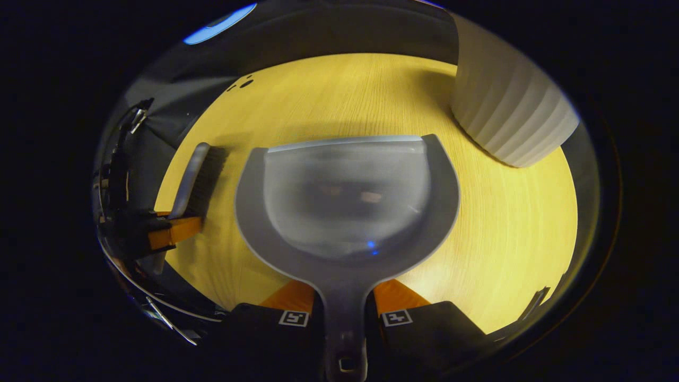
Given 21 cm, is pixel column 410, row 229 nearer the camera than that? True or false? true
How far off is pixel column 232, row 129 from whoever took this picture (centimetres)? 26.1 cm
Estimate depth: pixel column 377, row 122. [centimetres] 20.3 cm
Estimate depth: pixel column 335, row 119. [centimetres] 21.7 cm
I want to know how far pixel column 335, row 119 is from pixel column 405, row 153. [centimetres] 11.5 cm
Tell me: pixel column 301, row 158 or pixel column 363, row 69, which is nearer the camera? pixel column 301, row 158
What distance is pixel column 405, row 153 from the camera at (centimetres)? 16.5 cm
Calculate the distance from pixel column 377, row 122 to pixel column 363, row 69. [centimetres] 20.2 cm
